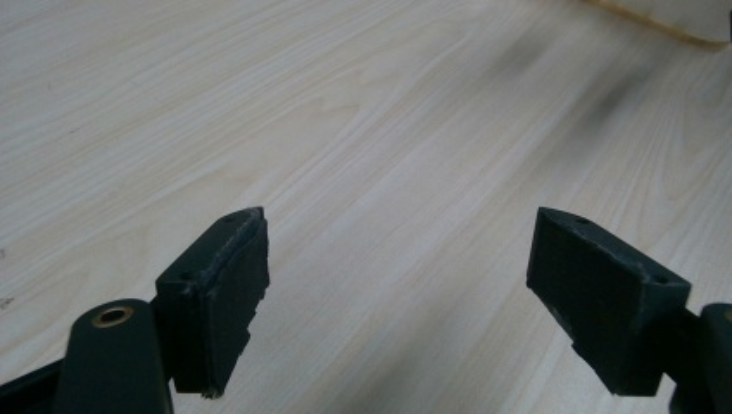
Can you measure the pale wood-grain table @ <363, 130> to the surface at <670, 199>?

7 in

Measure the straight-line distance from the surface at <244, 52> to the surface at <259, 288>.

9 in

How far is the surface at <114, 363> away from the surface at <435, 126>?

8 in

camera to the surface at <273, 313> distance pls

6 in

